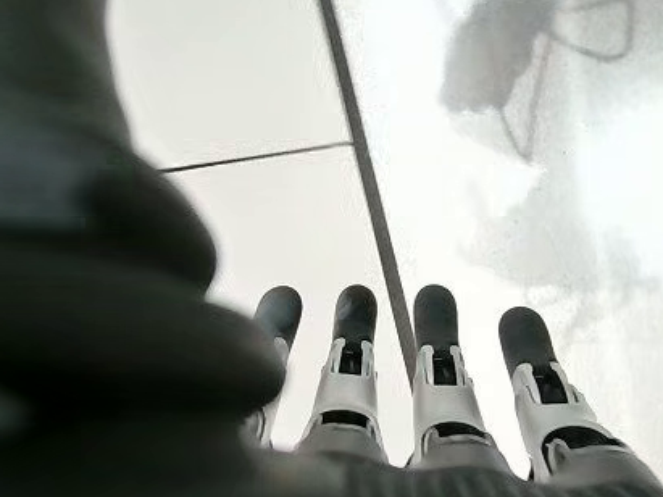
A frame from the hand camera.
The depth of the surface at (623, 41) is forty-five centimetres.
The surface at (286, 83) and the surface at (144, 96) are sixteen centimetres apart.
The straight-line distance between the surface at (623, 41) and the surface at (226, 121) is thirty-seven centimetres.
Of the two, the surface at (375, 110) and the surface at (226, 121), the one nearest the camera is the surface at (226, 121).
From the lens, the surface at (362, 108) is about fifty-seven centimetres away.
